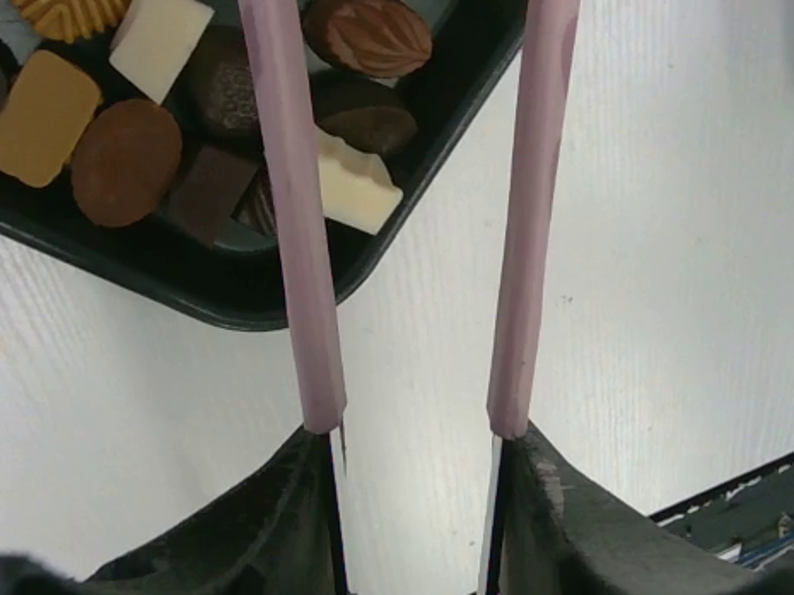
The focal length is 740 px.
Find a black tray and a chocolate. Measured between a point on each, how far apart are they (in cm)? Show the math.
Black tray: at (35, 236), depth ≈ 18.6 cm
Chocolate: at (125, 161), depth ≈ 19.3 cm
Difference in the image plane ≈ 2.9 cm
Depth difference = 19.3 - 18.6 = 0.7 cm
Straight-line distance = sqrt(difference in the image plane^2 + depth difference^2) = sqrt(2.9^2 + 0.7^2) = 3.0 cm
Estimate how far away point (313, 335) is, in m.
0.113
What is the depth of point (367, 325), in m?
0.265
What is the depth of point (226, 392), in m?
0.255
